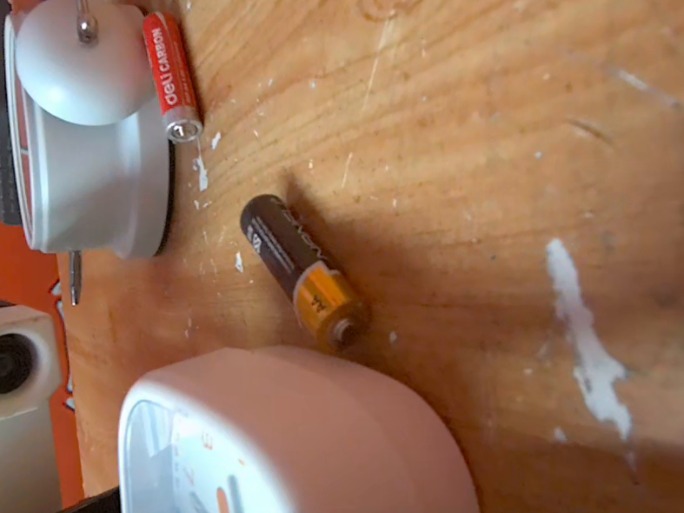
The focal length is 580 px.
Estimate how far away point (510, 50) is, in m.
0.10
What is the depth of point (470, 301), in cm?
10.9
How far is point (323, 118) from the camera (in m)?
0.15
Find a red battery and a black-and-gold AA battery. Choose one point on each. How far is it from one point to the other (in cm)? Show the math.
Red battery: pixel (170, 71), depth ≈ 22.0 cm
Black-and-gold AA battery: pixel (333, 310), depth ≈ 13.1 cm
Offset across the image ≈ 10.1 cm
Depth offset = 22.0 - 13.1 = 8.9 cm
Total distance = √(offset across the image² + depth offset²) = √(10.1² + 8.9²) = 13.5 cm
